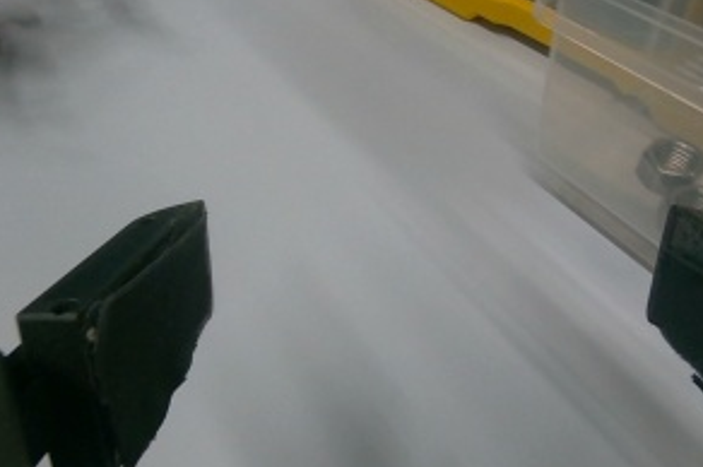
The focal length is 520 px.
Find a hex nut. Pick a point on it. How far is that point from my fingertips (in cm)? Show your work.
Where the fingertips would meet: at (418, 241), depth ≈ 11.2 cm
Hex nut: at (672, 160), depth ≈ 16.2 cm
Forward = object depth - fingertip depth = 16.2 - 11.2 = 5.0 cm
Right of the fingertips ≈ 8.4 cm
Down from the fingertips ≈ -2.2 cm
Straight-line distance = √(forward² + right² + down²) = √(5.0² + 8.4² + (-2.2)²) = 10.0 cm
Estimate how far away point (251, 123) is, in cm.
28.0
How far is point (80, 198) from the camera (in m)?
0.248
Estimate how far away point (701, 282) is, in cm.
8.0
